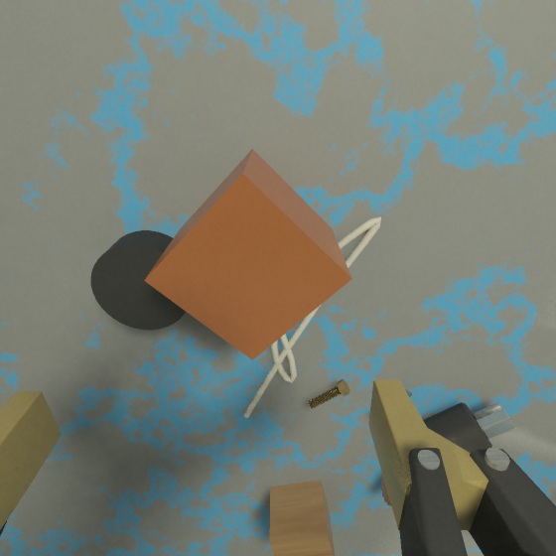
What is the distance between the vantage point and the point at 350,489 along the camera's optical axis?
300mm

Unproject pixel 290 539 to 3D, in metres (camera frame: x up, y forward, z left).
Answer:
(-0.192, 0.259, -0.009)

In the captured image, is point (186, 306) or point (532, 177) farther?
point (532, 177)

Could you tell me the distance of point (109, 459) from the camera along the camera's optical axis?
279 mm

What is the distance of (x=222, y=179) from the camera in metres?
0.18

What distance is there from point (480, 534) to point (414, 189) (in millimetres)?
146

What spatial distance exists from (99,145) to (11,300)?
0.11 meters

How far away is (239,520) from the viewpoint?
12.63 inches

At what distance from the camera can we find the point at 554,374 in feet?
0.79

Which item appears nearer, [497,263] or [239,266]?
[239,266]

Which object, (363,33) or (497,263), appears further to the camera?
(497,263)

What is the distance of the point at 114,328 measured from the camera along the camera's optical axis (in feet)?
0.72

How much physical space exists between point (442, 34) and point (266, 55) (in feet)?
0.25

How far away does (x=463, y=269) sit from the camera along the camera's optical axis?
202mm

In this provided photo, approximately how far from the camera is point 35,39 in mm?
150

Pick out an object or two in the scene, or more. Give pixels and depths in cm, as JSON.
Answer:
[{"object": "cylinder", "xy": [128, 284], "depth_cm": 18.2}, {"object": "block", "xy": [251, 259], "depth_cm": 13.5}, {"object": "plug", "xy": [468, 428], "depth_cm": 23.0}, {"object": "bolt", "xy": [330, 394], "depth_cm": 23.9}]

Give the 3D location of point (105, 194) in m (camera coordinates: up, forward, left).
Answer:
(0.043, 0.181, 0.088)

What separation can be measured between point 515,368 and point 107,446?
30.0 centimetres
